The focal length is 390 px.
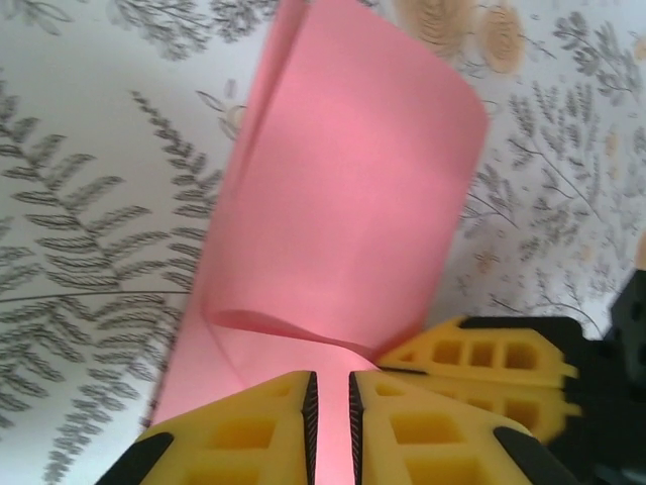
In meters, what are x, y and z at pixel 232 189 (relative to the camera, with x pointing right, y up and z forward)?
(-0.027, 0.015, 0.113)

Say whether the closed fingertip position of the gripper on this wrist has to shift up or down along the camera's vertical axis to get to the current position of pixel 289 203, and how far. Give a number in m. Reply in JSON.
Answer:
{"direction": "up", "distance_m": 0.047}

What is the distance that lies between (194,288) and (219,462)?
61 mm

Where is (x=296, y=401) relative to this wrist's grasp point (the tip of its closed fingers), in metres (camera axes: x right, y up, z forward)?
(-0.007, 0.005, -0.020)

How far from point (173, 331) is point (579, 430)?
11.2cm

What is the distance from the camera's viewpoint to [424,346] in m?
0.14

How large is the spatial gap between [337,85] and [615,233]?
229 millimetres

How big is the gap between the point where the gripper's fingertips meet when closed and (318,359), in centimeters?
4.5

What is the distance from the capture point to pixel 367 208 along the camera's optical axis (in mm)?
141

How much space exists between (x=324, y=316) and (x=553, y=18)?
180 mm

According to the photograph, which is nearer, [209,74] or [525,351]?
[209,74]

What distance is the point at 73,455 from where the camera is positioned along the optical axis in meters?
0.10

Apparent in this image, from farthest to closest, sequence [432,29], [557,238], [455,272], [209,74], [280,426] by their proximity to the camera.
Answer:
[557,238] > [455,272] > [432,29] > [209,74] > [280,426]

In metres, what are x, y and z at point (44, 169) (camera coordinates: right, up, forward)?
(-0.064, 0.017, 0.089)

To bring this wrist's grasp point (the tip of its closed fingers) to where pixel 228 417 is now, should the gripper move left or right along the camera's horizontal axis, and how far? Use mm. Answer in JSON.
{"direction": "left", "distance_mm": 19}

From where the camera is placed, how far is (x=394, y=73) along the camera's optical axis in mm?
139

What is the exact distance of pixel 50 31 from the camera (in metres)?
0.09

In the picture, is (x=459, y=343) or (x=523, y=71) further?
(x=523, y=71)

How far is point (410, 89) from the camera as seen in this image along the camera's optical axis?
0.14 meters

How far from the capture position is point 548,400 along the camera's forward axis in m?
0.11

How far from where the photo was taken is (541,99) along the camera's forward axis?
190 mm

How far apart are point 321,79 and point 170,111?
4.8 cm

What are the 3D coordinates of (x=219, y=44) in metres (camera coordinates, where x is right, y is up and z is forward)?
(-0.029, 0.054, 0.106)

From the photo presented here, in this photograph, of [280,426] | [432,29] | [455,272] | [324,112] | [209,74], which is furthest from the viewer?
[455,272]

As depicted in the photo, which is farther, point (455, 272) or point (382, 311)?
point (455, 272)

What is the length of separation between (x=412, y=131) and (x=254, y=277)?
7.9cm

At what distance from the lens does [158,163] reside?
10.2 centimetres
